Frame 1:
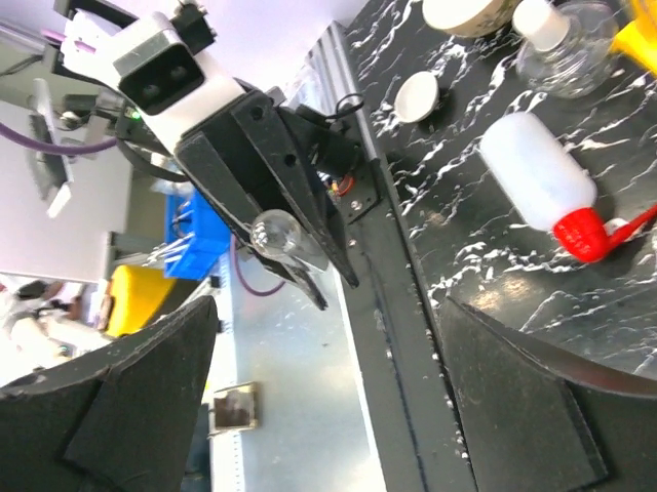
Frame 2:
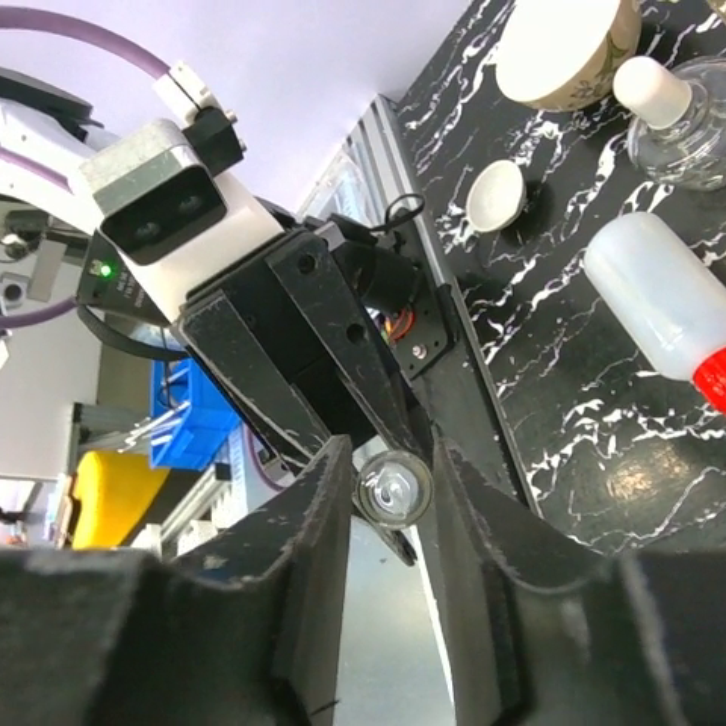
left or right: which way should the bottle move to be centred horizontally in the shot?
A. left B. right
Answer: A
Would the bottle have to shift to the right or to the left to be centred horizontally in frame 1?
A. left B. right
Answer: A
